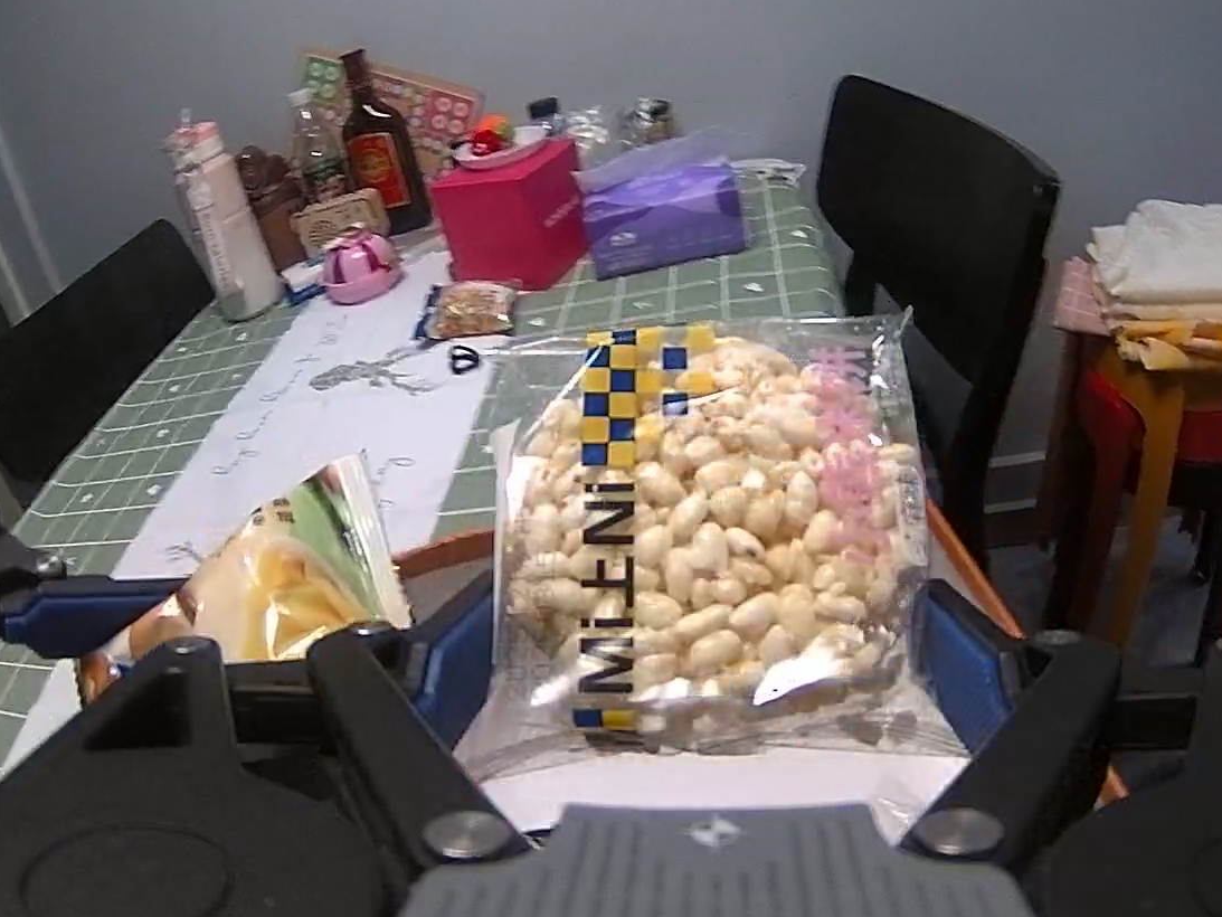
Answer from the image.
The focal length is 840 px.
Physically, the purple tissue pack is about 14.7 cm in length.
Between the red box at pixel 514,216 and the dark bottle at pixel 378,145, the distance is 36.5 cm.
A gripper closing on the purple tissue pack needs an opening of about 8.9 cm.
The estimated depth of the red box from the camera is 76.6 cm.
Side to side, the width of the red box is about 13.9 cm.
